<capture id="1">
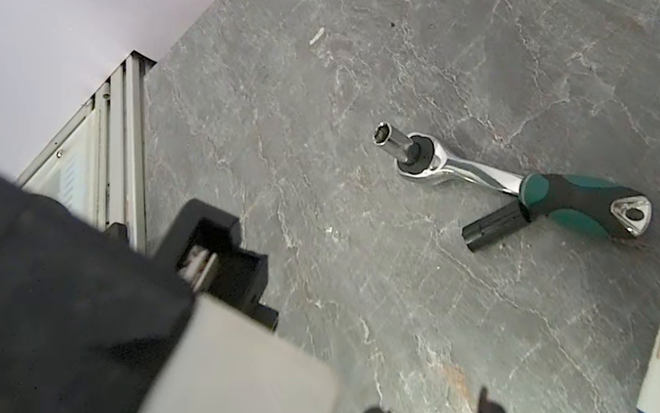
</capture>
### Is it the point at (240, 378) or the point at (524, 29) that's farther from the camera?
the point at (524, 29)

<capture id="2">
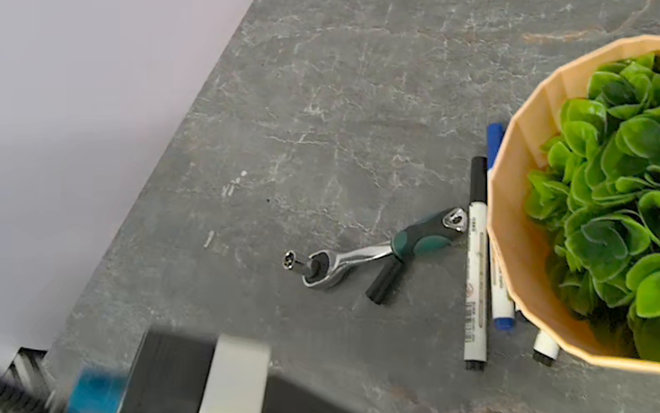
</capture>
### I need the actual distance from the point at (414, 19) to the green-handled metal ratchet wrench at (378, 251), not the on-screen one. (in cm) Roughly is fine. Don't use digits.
twenty-one centimetres

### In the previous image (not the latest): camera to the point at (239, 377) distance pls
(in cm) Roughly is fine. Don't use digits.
seven centimetres

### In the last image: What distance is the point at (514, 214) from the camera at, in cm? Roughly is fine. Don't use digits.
twenty-eight centimetres

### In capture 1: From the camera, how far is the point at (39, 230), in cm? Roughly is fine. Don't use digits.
six centimetres

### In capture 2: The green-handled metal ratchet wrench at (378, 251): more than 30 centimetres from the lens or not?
yes

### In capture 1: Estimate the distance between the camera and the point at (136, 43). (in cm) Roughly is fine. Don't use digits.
sixty-seven centimetres

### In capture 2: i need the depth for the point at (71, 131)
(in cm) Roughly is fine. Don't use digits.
seventy centimetres

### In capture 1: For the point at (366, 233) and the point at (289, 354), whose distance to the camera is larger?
the point at (366, 233)

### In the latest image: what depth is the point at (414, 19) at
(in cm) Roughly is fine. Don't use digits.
fifty-one centimetres

